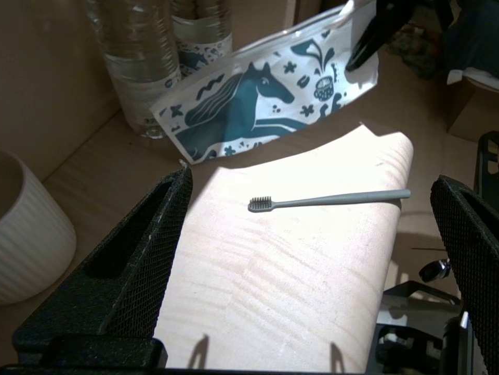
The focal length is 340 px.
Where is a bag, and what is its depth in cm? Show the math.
Pixel: (278, 85)
Edge pixels: (166, 133), (350, 54)
Size in pixels = √((350 − 166)² + (133 − 54)²) = 200 px
True size ≈ 19.9 cm
Distance from the camera = focal length × true size / size in pixels = 340 × 19.9 / 200 = 33.8 cm
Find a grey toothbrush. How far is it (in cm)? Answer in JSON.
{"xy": [262, 204], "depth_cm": 35.4}
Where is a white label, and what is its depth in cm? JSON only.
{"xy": [198, 55], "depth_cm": 39.1}
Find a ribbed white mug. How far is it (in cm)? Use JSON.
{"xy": [13, 230], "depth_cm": 22.7}
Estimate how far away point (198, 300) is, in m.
0.294
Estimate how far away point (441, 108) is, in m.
1.721
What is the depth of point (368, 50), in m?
0.344
